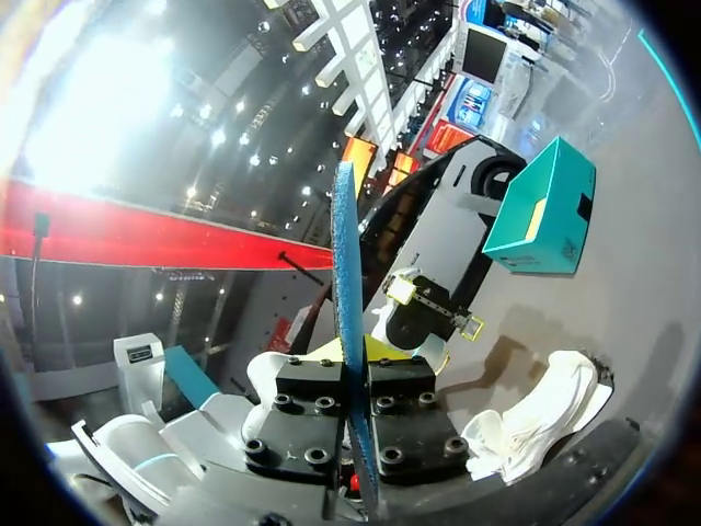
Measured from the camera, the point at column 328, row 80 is 5.384 metres away.
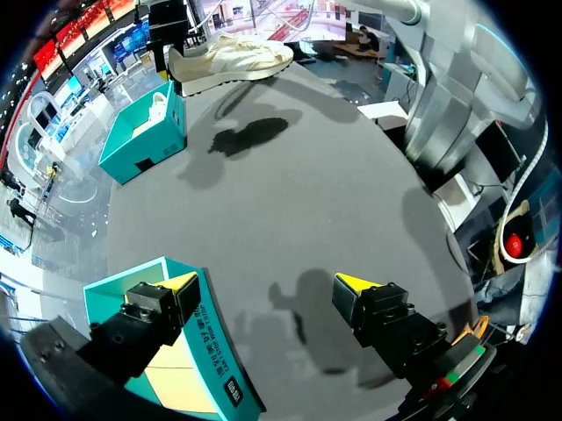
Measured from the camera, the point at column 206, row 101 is 0.654 metres away.
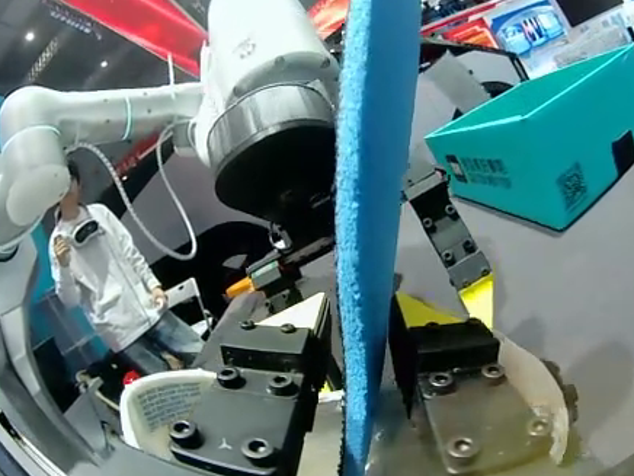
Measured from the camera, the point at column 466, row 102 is 0.693 metres away.
